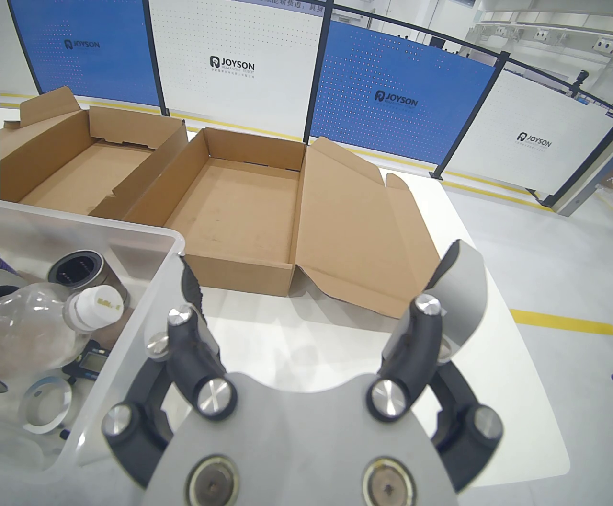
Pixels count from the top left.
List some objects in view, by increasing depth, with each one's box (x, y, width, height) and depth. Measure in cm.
open cardboard box: [122, 128, 317, 190]; 40.7 cm
white partition panel: [149, 0, 173, 139]; 195.5 cm
blue partition panel: [311, 22, 183, 142]; 198.8 cm
white partition panel: [448, 71, 165, 123]; 201.3 cm

